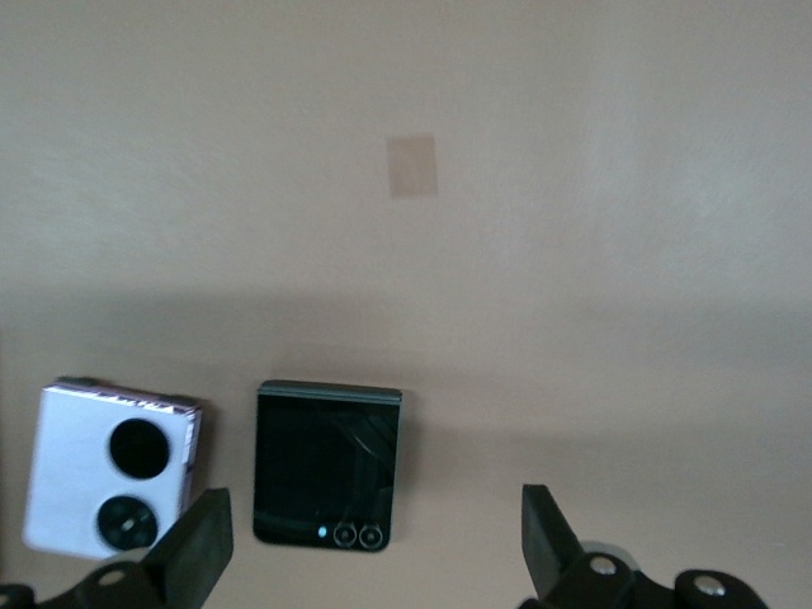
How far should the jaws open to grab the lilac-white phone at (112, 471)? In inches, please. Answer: 3.1 inches
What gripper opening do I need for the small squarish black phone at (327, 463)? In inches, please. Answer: 2.7 inches
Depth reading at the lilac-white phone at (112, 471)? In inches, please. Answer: 9.7 inches
